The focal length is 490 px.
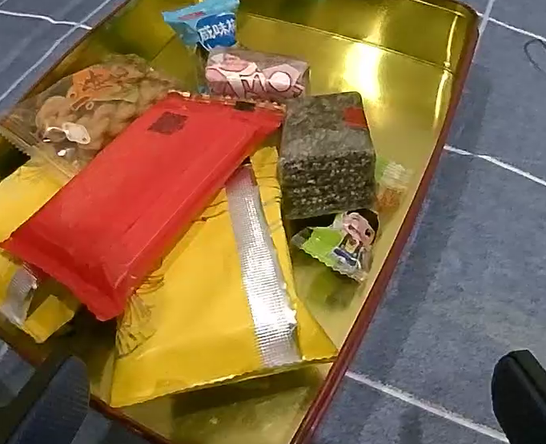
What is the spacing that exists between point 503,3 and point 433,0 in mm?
114

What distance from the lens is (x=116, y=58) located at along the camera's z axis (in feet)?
0.766

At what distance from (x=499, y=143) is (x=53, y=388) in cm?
22.7

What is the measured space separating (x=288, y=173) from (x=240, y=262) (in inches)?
1.63

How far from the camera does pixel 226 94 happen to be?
0.228m

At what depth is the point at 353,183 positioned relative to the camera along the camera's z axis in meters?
0.184

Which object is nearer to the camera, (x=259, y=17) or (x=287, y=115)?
(x=287, y=115)

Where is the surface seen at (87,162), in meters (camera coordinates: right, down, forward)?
(-0.073, -0.023, 0.185)

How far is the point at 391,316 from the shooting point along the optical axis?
7.44 inches

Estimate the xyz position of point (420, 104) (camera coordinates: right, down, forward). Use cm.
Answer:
(7.7, -6.1, 24.5)

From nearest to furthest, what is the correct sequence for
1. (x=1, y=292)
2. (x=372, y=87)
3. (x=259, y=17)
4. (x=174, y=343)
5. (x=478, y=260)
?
(x=174, y=343), (x=1, y=292), (x=478, y=260), (x=372, y=87), (x=259, y=17)

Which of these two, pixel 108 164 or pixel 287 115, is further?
pixel 287 115

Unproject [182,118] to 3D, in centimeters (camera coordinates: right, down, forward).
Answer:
(-3.7, -4.2, 19.6)

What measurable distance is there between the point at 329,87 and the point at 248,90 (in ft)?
0.178

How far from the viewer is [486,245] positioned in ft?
0.662

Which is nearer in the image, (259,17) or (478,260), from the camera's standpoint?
(478,260)

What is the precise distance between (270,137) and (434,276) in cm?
8.9

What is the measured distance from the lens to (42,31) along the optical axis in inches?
12.30

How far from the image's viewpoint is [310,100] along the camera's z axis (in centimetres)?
21.0

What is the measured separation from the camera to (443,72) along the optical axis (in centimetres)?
25.7

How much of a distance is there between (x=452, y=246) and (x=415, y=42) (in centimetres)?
12.2

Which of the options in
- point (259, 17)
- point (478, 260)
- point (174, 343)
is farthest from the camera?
point (259, 17)

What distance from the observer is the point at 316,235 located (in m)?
0.187
